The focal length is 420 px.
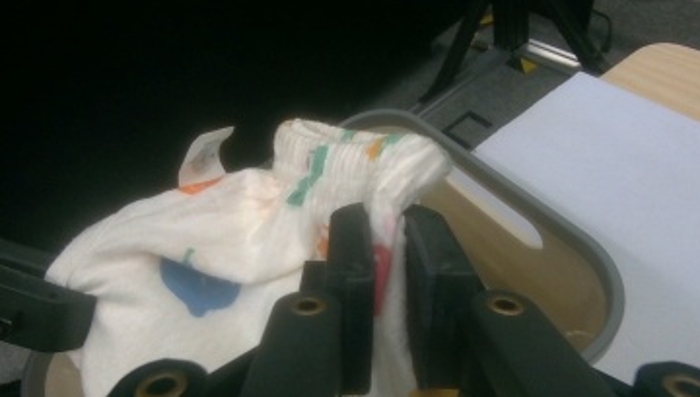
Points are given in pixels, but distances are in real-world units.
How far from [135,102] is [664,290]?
3.169 ft

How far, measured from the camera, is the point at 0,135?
2.604 ft

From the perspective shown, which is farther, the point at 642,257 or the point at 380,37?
the point at 380,37

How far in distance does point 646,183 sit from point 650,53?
17.8 centimetres

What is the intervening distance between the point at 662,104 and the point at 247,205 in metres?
0.367

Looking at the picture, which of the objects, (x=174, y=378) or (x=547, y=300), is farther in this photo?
(x=547, y=300)

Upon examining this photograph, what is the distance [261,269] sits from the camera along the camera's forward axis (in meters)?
0.137

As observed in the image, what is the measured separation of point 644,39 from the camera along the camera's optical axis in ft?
4.324

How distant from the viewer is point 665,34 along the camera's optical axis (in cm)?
130.8

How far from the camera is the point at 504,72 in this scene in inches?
55.75

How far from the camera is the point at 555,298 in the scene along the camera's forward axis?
225mm

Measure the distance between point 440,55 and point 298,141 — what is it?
148.6 centimetres

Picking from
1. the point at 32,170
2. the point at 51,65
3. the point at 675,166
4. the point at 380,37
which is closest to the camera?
the point at 675,166

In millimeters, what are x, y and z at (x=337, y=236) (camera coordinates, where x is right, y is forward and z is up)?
(-3, 91, -8)

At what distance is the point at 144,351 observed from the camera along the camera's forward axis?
0.395 ft

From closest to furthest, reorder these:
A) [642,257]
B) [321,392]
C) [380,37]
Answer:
[321,392] < [642,257] < [380,37]

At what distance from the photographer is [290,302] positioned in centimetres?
7.3

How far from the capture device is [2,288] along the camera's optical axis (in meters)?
0.129

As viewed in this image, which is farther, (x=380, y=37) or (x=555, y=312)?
(x=380, y=37)

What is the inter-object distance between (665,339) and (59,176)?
1.040m

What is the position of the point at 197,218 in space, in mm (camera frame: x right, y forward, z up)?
(-55, 153, -7)

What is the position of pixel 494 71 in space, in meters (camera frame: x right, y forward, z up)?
(0.486, 1.430, 0.427)

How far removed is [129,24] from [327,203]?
0.877 m
